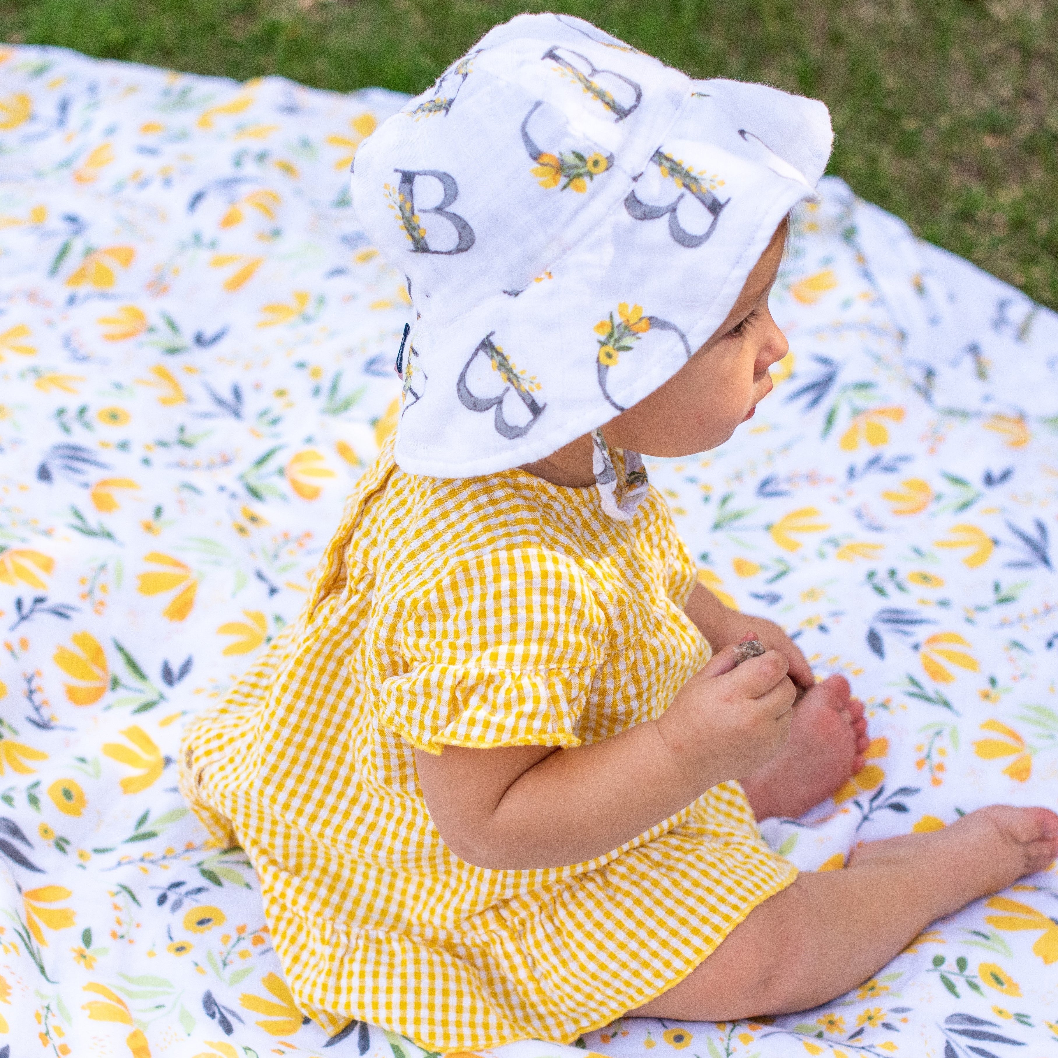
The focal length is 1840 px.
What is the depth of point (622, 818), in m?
0.91
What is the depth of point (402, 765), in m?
0.97
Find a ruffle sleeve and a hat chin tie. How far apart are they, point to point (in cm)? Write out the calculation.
Ruffle sleeve: pixel (497, 654), depth ≈ 88.7 cm
Hat chin tie: pixel (618, 478), depth ≈ 99.6 cm
Offset in the image plane ≈ 10.8 cm
Depth offset = 99.6 - 88.7 = 10.9 cm
Total distance = √(offset in the image plane² + depth offset²) = √(10.8² + 10.9²) = 15.3 cm
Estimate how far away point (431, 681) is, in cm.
88.8
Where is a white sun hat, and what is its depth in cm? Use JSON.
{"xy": [567, 234], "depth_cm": 86.3}
